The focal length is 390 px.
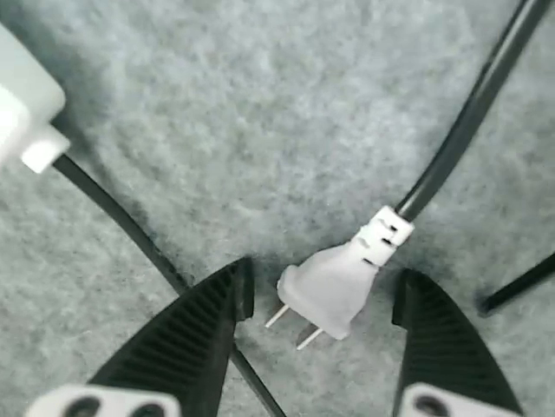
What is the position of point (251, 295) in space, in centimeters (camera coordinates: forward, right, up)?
(12.4, -1.1, -2.8)

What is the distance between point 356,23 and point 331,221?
54mm

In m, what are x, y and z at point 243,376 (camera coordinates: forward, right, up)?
(0.149, -0.016, -0.064)

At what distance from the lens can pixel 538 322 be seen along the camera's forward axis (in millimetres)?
129

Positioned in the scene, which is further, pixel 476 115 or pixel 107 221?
pixel 107 221

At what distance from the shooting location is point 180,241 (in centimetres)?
12.6

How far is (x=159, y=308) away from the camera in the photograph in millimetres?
142

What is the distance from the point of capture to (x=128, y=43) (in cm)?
9.9

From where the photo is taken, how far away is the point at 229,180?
11.4 centimetres

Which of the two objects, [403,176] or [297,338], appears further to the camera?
[297,338]

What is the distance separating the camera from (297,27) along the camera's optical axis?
0.093m

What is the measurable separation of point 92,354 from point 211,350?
0.293 ft

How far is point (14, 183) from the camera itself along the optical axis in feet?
0.399

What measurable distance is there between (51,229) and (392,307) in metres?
0.116

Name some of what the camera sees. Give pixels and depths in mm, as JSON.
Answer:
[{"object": "white outlet socket", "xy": [21, 104], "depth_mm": 98}]

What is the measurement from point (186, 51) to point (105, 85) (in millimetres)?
25

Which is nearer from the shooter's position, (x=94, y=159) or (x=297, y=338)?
(x=94, y=159)

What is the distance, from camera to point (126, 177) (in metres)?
0.116
